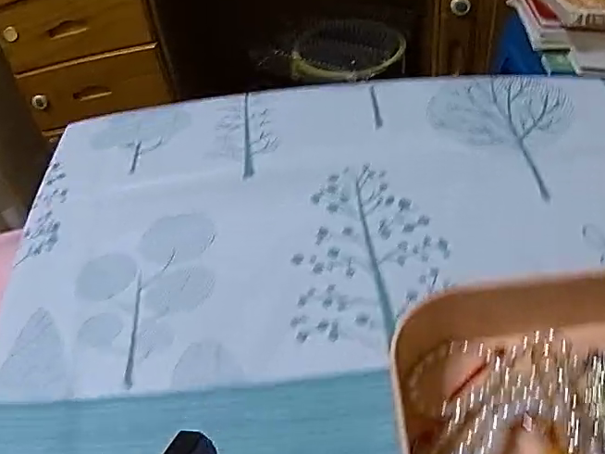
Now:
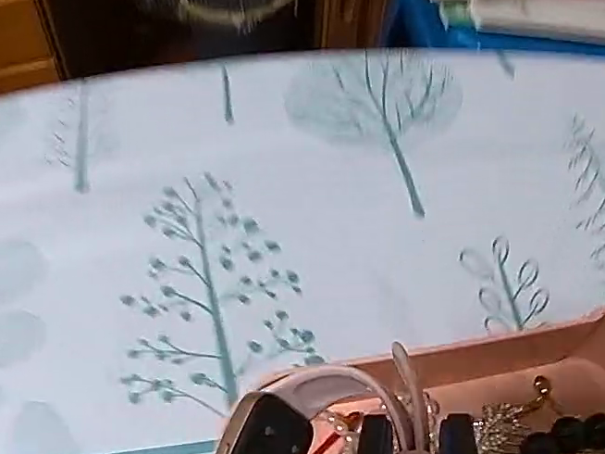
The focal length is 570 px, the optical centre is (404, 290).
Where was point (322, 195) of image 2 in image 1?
[463, 183]
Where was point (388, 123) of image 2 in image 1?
[514, 130]
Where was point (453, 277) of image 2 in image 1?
[578, 246]
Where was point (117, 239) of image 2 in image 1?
[284, 213]
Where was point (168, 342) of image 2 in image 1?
[334, 293]
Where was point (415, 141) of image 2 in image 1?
[539, 145]
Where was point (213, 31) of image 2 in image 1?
hidden
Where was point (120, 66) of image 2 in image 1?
hidden
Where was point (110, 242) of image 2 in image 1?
[278, 215]
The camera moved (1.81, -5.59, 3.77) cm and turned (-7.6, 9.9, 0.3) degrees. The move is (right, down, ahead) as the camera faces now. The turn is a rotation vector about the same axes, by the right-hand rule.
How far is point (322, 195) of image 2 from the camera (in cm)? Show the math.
Same point in image 1: (463, 183)
Lens distortion: small
With the camera's turn undone = (463, 183) rotated by (7.6, -9.9, -0.3) degrees = (364, 102)
Disparity in y = 102 − 195 = -93 px
Pixels from centre = 102 − 290 = -188 px
Depth = (focal length × move down − pixels from centre × move ahead) ÷ disparity = (570 × (-5.59) − (-188) × 3.77) ÷ (-93) = (-3186.3 − (-708.76)) ÷ (-93) = -2477.54 ÷ (-93) = 26.6 cm
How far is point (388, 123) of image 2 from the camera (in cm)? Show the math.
Same point in image 1: (514, 130)
Lens distortion: too large to triangulate
Depth ≈ 29.5 cm
